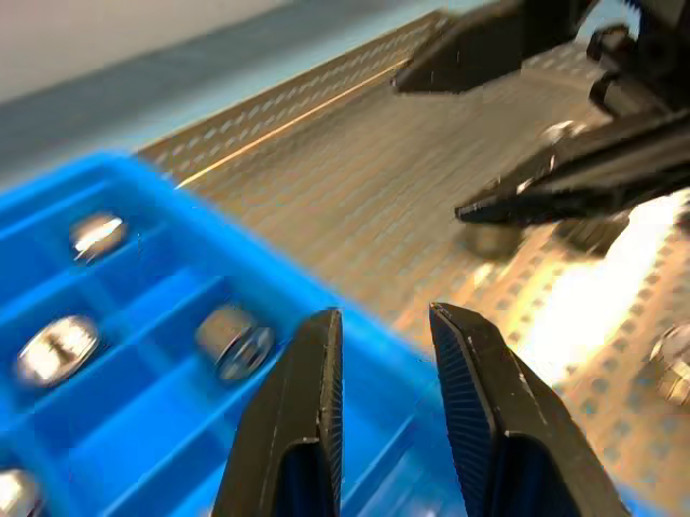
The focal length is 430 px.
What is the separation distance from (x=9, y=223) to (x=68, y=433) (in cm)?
12.5

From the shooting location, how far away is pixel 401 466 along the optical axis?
18.0 cm

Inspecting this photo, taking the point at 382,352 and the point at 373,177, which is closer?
the point at 382,352

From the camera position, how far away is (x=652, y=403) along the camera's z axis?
21.5cm

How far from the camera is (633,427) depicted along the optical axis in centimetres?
20.6

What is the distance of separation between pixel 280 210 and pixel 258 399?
278mm

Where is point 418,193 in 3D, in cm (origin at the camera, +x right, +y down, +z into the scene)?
(6.1, -5.8, 34.9)

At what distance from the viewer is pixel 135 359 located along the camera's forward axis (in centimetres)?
20.3

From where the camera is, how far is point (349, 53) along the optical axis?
1.534 ft

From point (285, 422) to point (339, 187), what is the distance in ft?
1.006

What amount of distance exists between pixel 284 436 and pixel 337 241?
248 mm

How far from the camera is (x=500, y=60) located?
6.02 inches

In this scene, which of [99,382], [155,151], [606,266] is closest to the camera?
[99,382]

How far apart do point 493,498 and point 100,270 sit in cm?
22.5

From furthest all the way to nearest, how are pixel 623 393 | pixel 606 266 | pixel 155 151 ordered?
pixel 155 151 → pixel 606 266 → pixel 623 393

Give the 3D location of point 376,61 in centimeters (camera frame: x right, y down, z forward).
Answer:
(3.9, -24.4, 50.6)

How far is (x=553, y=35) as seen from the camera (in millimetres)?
149

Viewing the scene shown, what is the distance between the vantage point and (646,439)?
202 mm

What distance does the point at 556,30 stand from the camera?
148 millimetres

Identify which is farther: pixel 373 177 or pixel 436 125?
pixel 436 125

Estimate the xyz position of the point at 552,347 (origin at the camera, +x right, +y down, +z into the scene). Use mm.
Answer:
(119, 48, 241)

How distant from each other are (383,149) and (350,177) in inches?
2.14

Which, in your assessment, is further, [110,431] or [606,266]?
[606,266]
